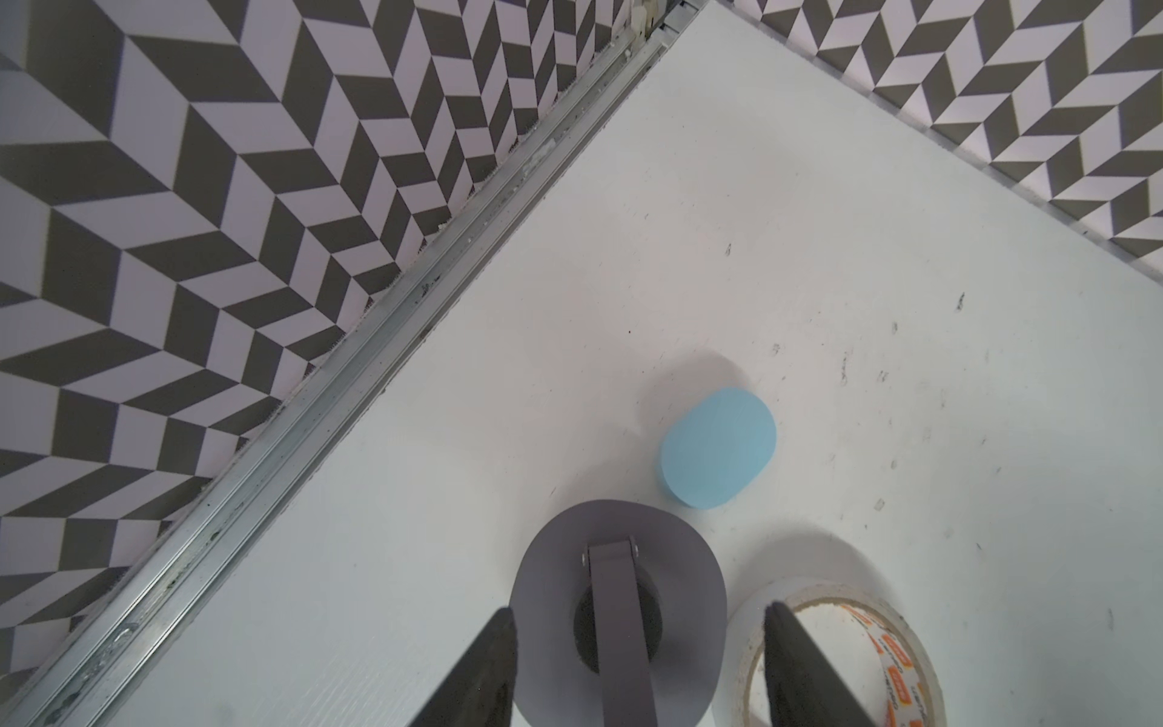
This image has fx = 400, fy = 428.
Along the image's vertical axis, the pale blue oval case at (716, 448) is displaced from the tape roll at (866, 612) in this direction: up.
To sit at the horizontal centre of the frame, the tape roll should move left.
